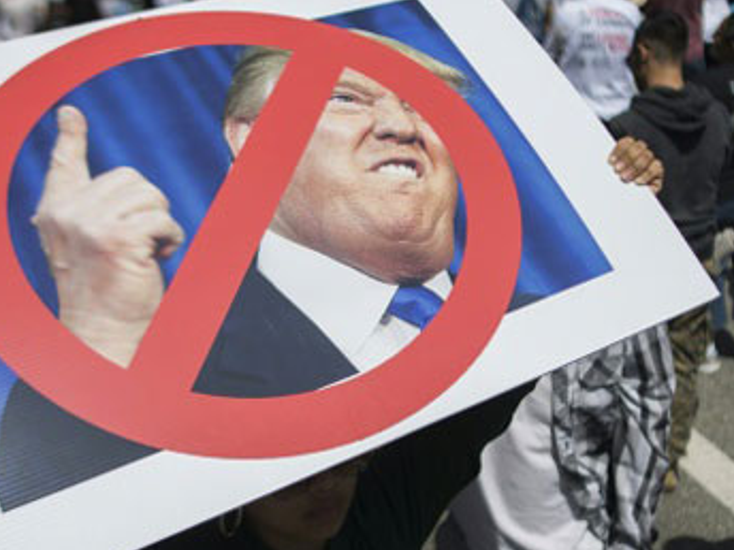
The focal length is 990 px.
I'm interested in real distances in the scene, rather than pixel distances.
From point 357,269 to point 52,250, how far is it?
0.38 m

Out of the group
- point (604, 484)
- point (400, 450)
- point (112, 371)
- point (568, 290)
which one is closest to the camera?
point (112, 371)

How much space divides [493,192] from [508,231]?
0.21ft

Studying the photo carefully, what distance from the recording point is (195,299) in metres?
1.19

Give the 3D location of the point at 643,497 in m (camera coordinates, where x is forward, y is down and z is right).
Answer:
(2.13, 0.47, 0.59)

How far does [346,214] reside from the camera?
1315 millimetres

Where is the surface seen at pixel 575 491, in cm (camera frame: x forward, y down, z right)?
(216, 47, 45)

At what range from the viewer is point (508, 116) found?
1.48 meters

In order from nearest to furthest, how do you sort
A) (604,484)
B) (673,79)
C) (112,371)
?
(112,371) → (604,484) → (673,79)

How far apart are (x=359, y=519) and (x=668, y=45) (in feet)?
7.94

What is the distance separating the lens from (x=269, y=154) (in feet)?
4.33

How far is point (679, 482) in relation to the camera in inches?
149

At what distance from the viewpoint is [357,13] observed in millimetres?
1513

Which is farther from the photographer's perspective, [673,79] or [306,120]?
[673,79]

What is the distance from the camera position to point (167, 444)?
111 cm

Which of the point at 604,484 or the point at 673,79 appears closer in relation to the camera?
the point at 604,484

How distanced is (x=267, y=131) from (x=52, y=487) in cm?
55

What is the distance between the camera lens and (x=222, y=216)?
125cm

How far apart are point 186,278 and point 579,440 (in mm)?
1183

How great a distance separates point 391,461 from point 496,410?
0.68 feet

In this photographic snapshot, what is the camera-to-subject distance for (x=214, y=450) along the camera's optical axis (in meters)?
1.12

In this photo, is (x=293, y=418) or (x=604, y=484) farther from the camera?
(x=604, y=484)

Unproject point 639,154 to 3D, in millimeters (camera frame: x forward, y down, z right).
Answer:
(1498, -180, 405)
